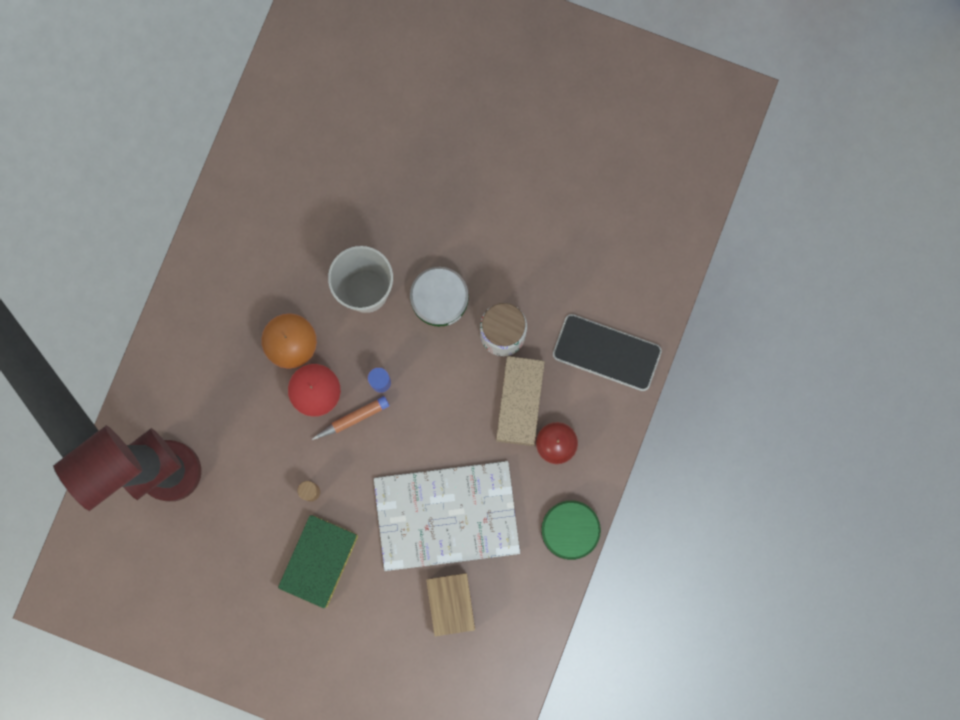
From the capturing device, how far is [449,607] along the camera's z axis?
7.155ft

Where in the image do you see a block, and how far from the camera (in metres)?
(450, 604), 2.182 metres

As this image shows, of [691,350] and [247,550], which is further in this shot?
[691,350]

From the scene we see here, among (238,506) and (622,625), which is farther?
(622,625)

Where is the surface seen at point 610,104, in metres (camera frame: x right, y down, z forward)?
(0.196, -0.384, 2.322)

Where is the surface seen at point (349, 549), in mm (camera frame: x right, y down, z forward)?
(-187, 271, 2209)

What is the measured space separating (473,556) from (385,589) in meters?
0.136

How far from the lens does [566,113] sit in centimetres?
232.0

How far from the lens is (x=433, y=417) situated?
7.423ft

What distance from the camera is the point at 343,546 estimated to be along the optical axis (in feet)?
7.250

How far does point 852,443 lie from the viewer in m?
2.979

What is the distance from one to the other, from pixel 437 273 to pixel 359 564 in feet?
1.434

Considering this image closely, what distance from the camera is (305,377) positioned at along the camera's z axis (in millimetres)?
2203

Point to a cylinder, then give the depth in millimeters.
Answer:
(308, 491), 2197 millimeters

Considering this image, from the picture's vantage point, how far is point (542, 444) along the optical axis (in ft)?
7.247

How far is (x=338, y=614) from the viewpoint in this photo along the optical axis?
7.305 ft

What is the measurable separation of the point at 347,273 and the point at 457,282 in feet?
0.529

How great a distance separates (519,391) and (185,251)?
0.540 m
